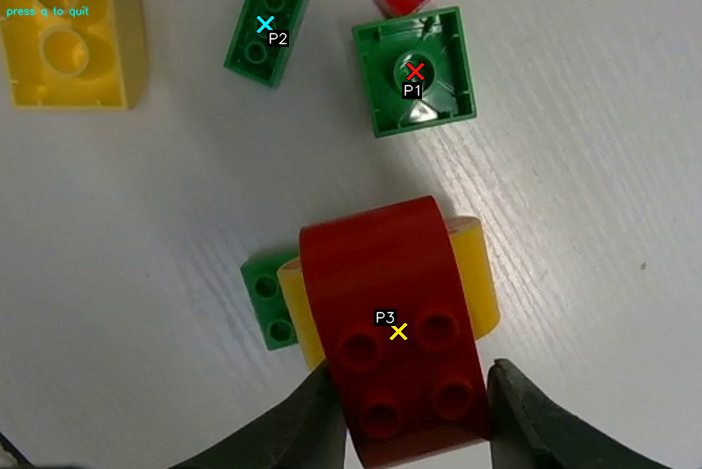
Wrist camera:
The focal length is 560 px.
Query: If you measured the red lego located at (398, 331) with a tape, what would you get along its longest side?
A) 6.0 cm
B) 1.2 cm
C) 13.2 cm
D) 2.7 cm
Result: A
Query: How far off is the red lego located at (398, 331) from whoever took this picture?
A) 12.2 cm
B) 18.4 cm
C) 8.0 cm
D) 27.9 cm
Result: A
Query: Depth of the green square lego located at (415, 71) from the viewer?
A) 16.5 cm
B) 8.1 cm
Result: A
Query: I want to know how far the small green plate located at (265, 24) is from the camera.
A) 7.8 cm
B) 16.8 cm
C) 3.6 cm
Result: B
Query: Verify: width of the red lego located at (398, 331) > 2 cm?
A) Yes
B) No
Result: A
